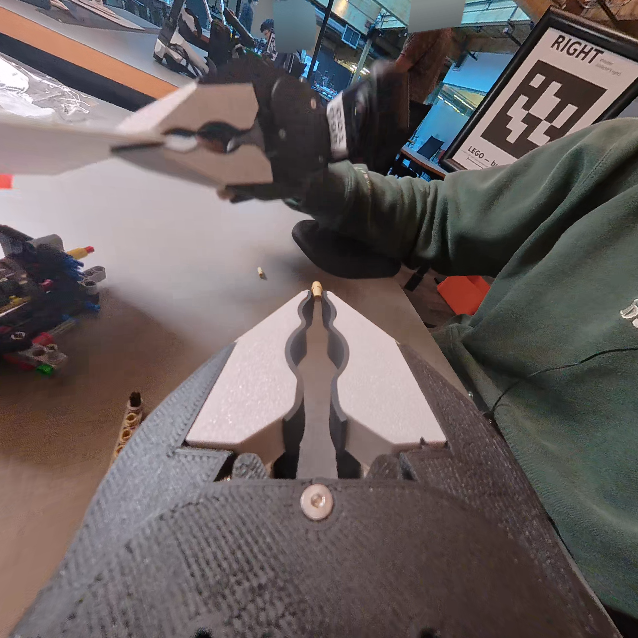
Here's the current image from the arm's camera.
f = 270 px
Does the gap between the lens and the dark green sleeve located at (x=449, y=214) exceed 20cm?
Yes.
The point at (x=534, y=205) is how far from the camera in cm? Use a full sentence.
Measured from the camera, the point at (x=534, y=205) is 30.0cm away.
Compare the point at (x=148, y=38) with the point at (x=559, y=327): which one is closer to the camera? Use a full sentence.
Comparing the point at (x=148, y=38) with the point at (x=559, y=327), the nearer to the camera is the point at (x=559, y=327).
what is distance of the point at (x=563, y=195) to the camera
[cm] Use a full sentence.
The camera is separated from the point at (x=563, y=195) by 28.4cm.
